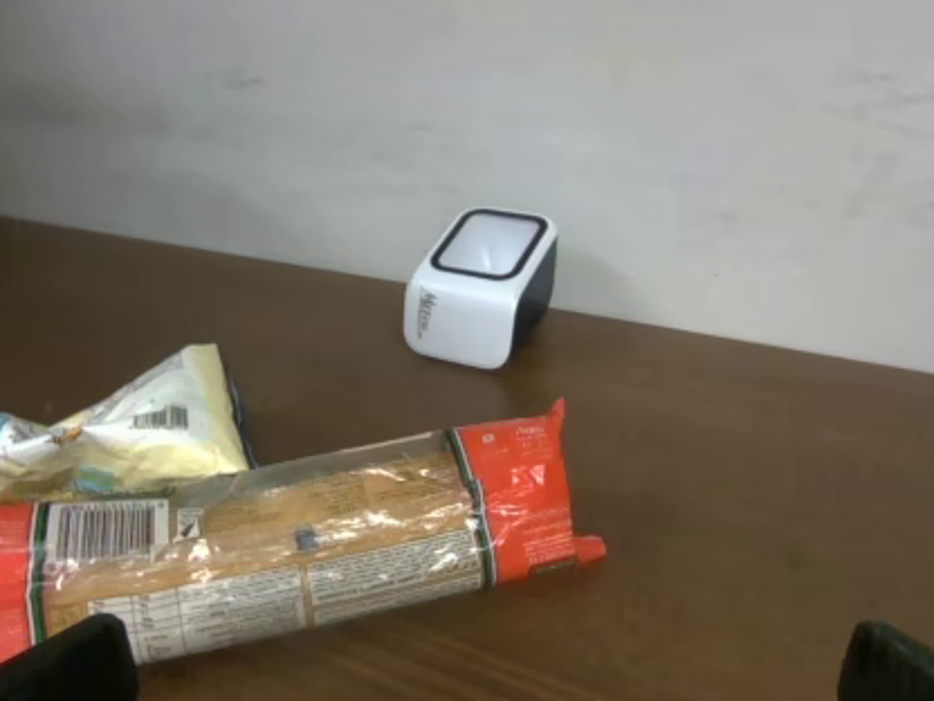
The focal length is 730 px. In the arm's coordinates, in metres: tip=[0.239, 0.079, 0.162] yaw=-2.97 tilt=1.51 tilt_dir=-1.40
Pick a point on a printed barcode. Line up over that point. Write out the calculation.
Printed barcode: at (99, 529)
Where the gripper would land: below the picture
Offset right in the picture ~ -0.153 m
Offset up in the picture ~ 0.156 m
Picture right, in the arm's axes = (cos(yaw), sin(yaw)) = (cos(-2.97), sin(-2.97)) = (-0.985, -0.171)
Picture up, in the arm's axes = (-sin(yaw), cos(yaw)) = (0.171, -0.985)
Move = offset right * picture right + offset up * picture up = -0.153 * (-0.985, -0.171) + 0.156 * (0.171, -0.985) = (0.177, -0.127) m
New position = tip + move = (0.239, 0.079) + (0.177, -0.127) = (0.416, -0.048) m
Distance to move = sqrt(0.177**2 + (-0.127)**2) = 0.218 m
Lined up before the move (within 0.02 m)? 0.218 >= 0.02, so no
